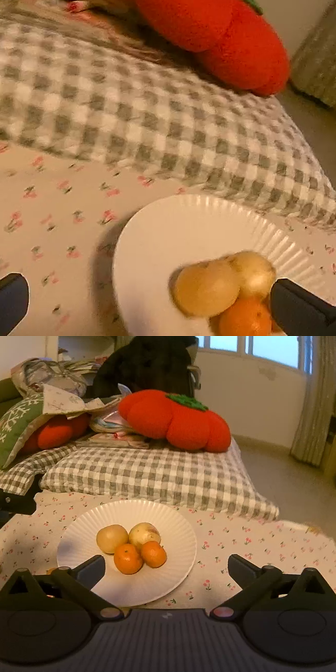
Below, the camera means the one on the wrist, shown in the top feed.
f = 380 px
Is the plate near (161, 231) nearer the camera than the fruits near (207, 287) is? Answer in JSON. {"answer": false}
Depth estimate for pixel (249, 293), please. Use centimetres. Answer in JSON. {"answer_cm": 29.2}
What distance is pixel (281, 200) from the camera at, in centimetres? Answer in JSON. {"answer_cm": 46.5}
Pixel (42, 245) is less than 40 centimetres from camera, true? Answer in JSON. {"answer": true}
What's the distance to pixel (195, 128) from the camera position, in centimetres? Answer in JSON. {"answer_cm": 42.0}
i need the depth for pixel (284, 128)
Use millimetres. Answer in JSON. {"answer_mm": 518}
